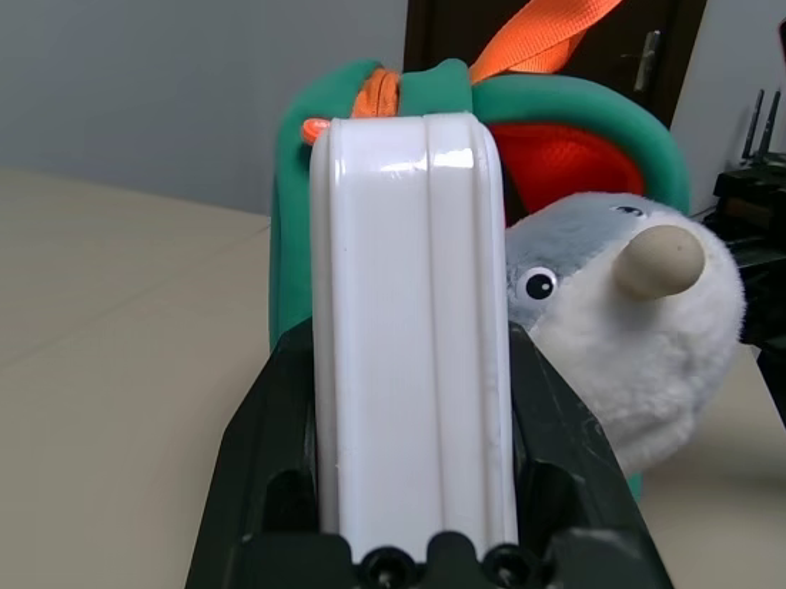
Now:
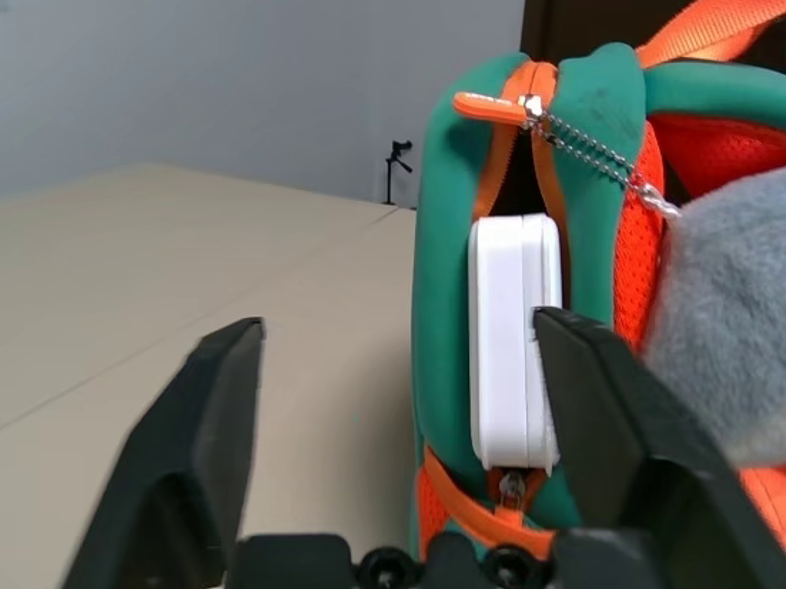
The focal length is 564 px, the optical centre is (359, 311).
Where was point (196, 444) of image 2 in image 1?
on the gripper
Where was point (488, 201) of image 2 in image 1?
moved
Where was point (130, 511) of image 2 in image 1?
on the gripper
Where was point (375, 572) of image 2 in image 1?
on the gripper
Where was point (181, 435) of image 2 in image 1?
on the gripper
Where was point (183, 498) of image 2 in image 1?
on the gripper
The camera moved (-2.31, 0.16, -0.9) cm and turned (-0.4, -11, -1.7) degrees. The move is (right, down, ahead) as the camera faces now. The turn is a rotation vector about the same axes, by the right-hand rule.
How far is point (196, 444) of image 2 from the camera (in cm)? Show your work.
Match in image 1: it moves with the camera, so can't triangulate
Depth by eye ≈ 9.1 cm
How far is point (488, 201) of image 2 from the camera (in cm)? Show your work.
Match in image 1: it moved, so can't triangulate
Depth by eye ≈ 22.4 cm
